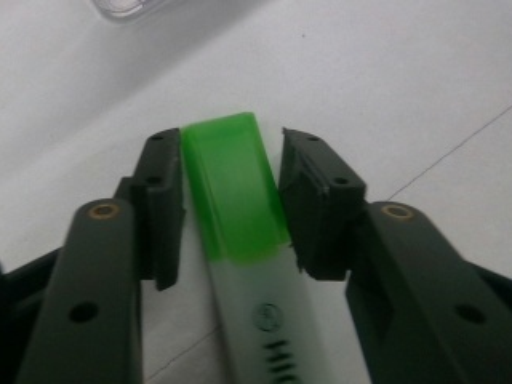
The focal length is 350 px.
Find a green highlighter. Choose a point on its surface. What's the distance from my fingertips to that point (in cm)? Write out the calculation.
Where the fingertips would meet: pixel (223, 177), depth: about 10.8 cm
Green highlighter: pixel (258, 284), depth: about 9.2 cm
Forward = object depth - fingertip depth = 9.2 - 10.8 = -1.6 cm
Right of the fingertips: about 0.9 cm
Down from the fingertips: about 2.9 cm
Distance = sqrt(forward^2 + right^2 + down^2) = sqrt((-1.6)^2 + 0.9^2 + 2.9^2) = 3.4 cm
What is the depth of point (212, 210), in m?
0.096
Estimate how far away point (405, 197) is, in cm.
11.1
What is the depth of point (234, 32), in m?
0.121
